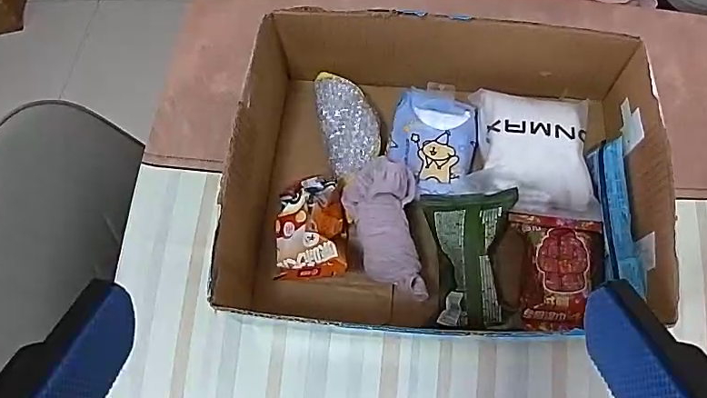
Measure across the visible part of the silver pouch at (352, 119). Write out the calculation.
Actual span ≈ 5.1 cm
Endpoints: (320, 128), (377, 113)
Span in pixels = √((377 − 320)² + (128 − 113)²) = 59 px
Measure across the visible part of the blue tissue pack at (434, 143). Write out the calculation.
Actual span ≈ 8.3 cm
Endpoints: (428, 186), (442, 93)
Span in pixels = √((442 − 428)² + (186 − 93)²) = 94 px
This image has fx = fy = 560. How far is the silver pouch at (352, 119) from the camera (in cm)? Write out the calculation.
Depth = focal length × actual span ÷ span in pixels = 560 × 5.1 ÷ 59 = 48.4 cm
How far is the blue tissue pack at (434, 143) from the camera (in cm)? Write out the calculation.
Depth = focal length × actual span ÷ span in pixels = 560 × 8.3 ÷ 94 = 49.4 cm
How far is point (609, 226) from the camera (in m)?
0.420
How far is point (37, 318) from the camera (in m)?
0.407
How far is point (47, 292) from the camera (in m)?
0.426
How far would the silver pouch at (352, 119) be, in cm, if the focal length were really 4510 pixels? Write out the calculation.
Depth = focal length × actual span ÷ span in pixels = 4510 × 5.1 ÷ 59 = 389.8 cm
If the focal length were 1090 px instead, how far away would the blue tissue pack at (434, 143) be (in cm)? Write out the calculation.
Depth = focal length × actual span ÷ span in pixels = 1090 × 8.3 ÷ 94 = 96.2 cm
